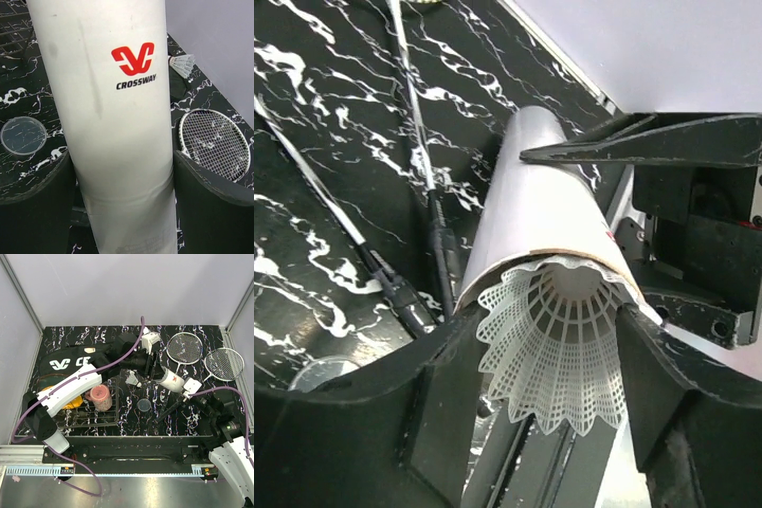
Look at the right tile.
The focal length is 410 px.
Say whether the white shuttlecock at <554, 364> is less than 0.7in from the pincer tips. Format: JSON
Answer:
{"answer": false}
